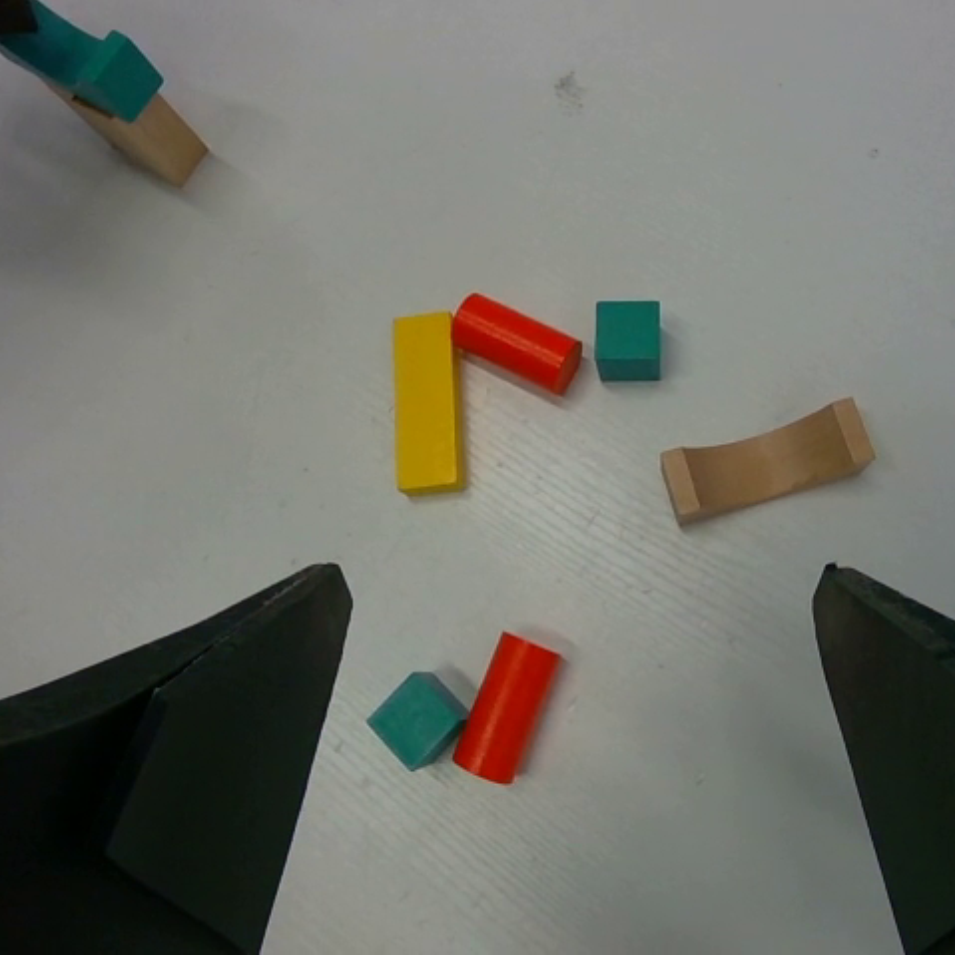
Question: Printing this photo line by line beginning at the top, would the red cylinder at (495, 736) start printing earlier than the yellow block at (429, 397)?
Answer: no

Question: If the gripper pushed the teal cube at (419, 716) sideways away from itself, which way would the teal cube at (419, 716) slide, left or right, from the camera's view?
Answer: left

